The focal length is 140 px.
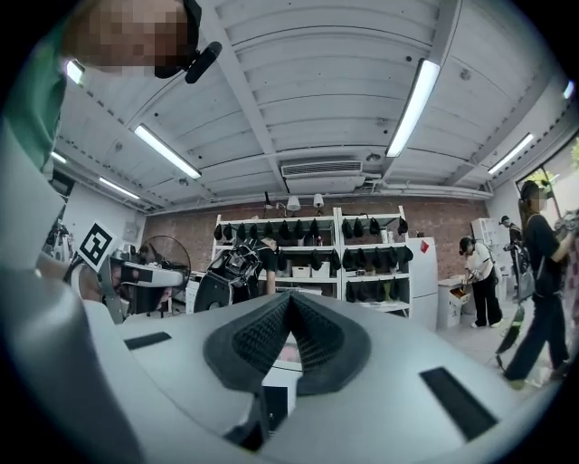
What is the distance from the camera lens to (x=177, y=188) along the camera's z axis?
3.03 metres

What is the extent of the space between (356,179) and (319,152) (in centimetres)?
79.7

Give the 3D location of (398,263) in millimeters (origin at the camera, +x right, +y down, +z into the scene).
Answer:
(1592, 521, 1702)

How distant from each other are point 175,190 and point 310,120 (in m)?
3.90

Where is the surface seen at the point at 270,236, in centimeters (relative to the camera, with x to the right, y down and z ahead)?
(-33.4, 13.4, 209.3)

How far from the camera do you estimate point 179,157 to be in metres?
1.58

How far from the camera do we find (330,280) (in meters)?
1.72

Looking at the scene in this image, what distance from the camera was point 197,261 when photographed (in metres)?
3.02

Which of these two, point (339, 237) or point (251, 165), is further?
point (251, 165)

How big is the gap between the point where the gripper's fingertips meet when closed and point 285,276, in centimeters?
188.6

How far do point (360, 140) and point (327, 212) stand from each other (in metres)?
1.44

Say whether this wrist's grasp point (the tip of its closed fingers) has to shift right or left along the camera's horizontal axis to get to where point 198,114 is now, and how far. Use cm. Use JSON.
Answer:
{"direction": "left", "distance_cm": 122.3}

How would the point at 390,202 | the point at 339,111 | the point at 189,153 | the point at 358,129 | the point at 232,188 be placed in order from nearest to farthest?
the point at 339,111, the point at 358,129, the point at 189,153, the point at 390,202, the point at 232,188

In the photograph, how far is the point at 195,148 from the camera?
1.85 metres

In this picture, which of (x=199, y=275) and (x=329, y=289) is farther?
(x=199, y=275)

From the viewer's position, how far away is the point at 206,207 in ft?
11.19

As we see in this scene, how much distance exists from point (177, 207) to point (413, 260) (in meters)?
5.90

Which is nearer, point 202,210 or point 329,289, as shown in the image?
point 329,289

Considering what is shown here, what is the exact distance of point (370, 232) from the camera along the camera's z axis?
5.797 feet

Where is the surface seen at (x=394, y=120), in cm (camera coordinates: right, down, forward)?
(137.0, -143.6, 126.5)

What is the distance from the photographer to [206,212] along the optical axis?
337.0 cm

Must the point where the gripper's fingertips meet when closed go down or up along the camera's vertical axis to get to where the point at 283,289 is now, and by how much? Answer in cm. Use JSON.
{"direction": "down", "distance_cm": 80.8}

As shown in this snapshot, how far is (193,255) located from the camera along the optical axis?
309.3cm

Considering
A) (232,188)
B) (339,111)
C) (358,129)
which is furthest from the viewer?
(232,188)

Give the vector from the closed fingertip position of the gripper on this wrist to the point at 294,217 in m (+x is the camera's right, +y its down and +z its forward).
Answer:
(0.050, -0.210, 1.957)

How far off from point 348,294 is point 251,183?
9.503ft

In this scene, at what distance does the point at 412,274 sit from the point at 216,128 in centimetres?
348.0
